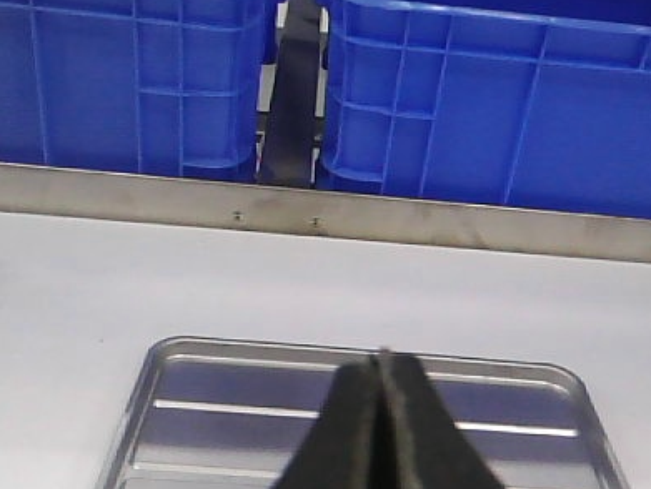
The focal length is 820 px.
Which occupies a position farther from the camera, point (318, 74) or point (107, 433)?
point (318, 74)

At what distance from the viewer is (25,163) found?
1.936 ft

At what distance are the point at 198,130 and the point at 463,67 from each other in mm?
187

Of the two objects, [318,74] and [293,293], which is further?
[318,74]

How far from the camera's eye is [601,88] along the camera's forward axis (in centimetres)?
54.3

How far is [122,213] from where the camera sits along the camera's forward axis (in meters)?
0.598

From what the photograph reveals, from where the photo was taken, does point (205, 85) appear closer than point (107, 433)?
No

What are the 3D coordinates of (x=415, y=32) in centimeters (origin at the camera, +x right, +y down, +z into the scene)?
(5.8, -13.8, 52.4)

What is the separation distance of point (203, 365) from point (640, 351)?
26.4 centimetres

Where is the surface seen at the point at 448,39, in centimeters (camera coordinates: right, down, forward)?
(8.0, -13.4, 52.4)

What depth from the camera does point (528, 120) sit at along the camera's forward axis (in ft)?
1.834

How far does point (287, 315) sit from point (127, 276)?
10.7 cm

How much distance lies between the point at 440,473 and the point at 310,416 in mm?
341

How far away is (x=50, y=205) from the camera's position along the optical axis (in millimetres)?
595

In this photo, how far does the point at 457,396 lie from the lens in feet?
1.456

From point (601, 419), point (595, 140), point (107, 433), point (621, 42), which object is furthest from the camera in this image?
point (595, 140)

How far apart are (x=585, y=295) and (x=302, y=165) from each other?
225 mm

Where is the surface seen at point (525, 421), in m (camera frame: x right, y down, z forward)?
(0.104, 0.092, 0.430)

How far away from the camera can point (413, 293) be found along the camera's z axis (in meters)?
0.540

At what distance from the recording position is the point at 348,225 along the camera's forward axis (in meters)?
0.601

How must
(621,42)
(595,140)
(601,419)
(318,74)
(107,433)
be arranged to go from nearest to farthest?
(107,433), (601,419), (621,42), (595,140), (318,74)

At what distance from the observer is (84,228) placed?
0.580 metres

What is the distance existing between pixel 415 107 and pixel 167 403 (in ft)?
0.860
